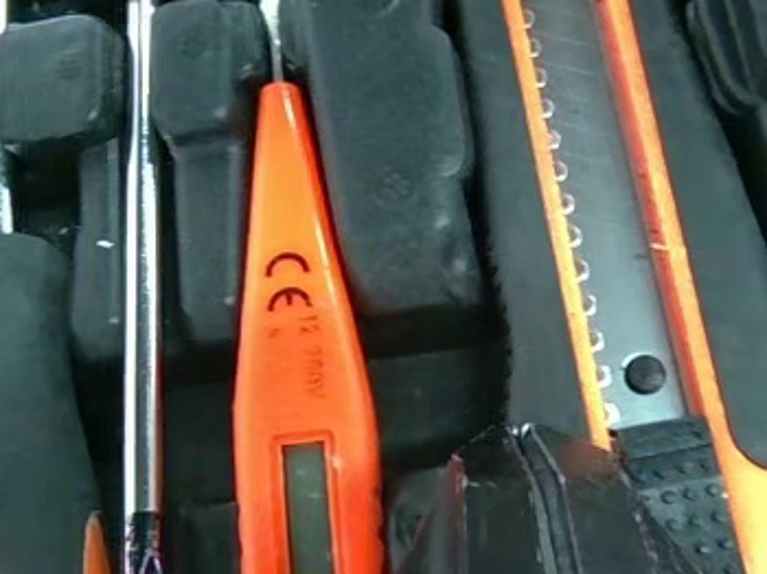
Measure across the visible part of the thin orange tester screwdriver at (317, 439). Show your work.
Real size: about 1.7 cm
Opposite edges: (236, 444), (376, 437)
Size in the image = sqrt((376 - 236)^2 + (444 - 437)^2) = 140 px
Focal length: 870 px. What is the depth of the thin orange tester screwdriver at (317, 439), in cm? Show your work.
Depth = focal length * real size / size in the image = 870 * 1.7 / 140 = 10.6 cm
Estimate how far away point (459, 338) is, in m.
0.116
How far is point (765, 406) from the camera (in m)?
0.103
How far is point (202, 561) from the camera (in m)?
0.111
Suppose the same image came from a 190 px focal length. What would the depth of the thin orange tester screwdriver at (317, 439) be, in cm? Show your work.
Depth = focal length * real size / size in the image = 190 * 1.7 / 140 = 2.3 cm
